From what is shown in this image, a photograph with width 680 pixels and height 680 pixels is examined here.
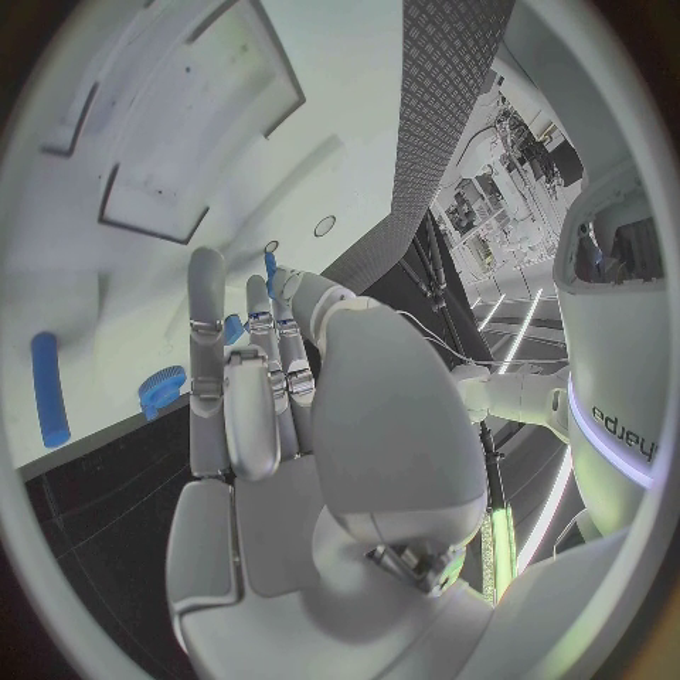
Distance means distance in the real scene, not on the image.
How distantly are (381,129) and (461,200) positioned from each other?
141.45 inches

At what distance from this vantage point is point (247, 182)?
0.074 metres

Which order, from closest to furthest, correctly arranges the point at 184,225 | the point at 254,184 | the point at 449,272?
the point at 184,225 → the point at 254,184 → the point at 449,272

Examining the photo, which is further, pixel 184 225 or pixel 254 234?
pixel 254 234

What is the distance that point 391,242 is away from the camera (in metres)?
0.358

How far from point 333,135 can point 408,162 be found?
0.107 metres

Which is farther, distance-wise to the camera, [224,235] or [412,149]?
[412,149]

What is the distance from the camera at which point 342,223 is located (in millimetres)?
174

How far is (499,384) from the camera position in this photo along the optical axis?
1.125ft

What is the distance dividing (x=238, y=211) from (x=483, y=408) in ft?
1.723

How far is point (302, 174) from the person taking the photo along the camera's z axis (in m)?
0.095

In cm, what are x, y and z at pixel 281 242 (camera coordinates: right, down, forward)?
(-3.9, -5.8, 13.5)

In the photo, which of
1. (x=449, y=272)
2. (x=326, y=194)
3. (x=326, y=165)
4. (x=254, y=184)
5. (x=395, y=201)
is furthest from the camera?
(x=449, y=272)

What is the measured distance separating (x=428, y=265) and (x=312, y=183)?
0.641 metres

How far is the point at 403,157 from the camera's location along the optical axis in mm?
136

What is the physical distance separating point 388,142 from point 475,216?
353.7cm

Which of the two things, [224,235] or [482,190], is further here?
[482,190]

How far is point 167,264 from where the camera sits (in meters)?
0.077

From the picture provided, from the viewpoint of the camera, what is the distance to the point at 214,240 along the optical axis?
0.091 m

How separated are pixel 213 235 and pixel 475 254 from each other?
376.7 centimetres

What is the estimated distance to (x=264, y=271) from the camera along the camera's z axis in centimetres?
15.0

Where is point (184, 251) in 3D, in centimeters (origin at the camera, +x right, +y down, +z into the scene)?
(-8.1, -3.8, 8.1)

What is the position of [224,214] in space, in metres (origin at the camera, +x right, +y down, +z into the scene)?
(-0.056, -0.051, 0.081)
